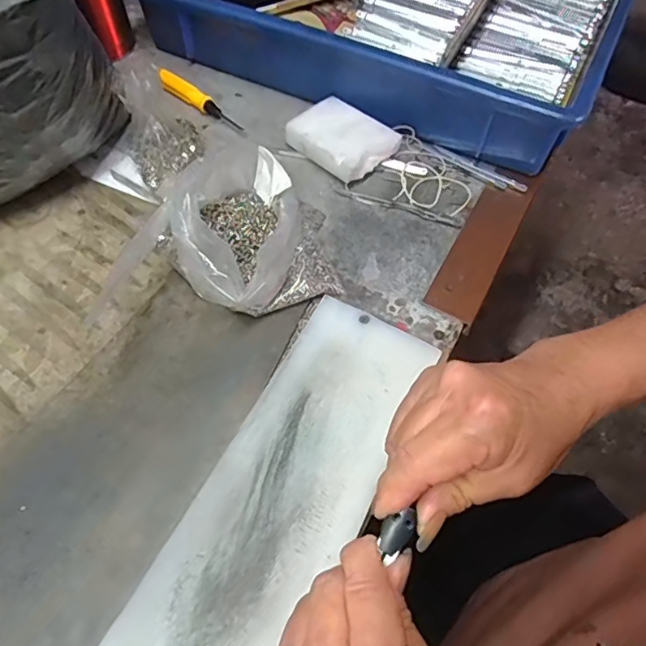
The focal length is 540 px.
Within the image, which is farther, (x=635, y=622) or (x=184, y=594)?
(x=184, y=594)

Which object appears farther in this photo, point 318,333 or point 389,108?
point 389,108

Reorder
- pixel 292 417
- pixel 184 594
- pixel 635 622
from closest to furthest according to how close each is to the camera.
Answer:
pixel 635 622 → pixel 184 594 → pixel 292 417

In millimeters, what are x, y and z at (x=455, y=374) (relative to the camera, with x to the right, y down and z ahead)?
(59, 23, 239)

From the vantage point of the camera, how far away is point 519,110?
1.326ft

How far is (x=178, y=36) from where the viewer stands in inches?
20.16

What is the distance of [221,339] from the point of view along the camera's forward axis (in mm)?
381

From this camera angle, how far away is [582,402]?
0.815 ft

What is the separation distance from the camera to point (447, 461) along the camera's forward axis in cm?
22.3

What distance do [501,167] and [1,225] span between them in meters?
0.414

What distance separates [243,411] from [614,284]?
1.077m

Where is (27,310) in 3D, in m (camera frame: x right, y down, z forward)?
(-0.213, -0.009, 0.389)

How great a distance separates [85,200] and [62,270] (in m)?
0.068

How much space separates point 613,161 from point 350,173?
47.28 inches

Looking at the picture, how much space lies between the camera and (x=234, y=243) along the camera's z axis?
410 millimetres

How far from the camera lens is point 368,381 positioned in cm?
35.9

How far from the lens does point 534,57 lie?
46.0 centimetres

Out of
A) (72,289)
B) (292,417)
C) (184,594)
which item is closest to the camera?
(184,594)

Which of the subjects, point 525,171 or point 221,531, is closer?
point 221,531

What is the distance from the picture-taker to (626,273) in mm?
1183

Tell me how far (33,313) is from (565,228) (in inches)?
45.75

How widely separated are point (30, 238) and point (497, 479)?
379mm

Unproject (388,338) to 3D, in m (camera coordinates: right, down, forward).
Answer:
(0.046, 0.011, 0.376)
